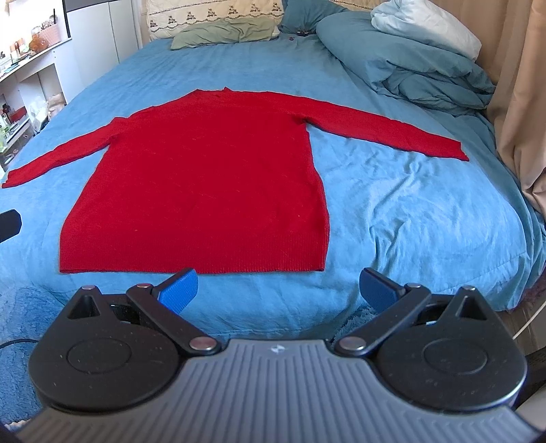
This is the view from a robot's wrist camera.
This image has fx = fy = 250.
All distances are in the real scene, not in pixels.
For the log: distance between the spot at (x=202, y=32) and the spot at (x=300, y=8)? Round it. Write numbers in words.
Sixty-seven centimetres
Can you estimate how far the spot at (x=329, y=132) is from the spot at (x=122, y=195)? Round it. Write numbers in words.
Forty-seven centimetres
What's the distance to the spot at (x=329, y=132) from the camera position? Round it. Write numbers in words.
Fifty-seven centimetres
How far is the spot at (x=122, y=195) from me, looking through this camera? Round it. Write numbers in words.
Forty-two centimetres
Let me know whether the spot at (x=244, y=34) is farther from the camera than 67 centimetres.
Yes
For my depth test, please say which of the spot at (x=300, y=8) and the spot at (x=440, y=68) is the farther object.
The spot at (x=300, y=8)
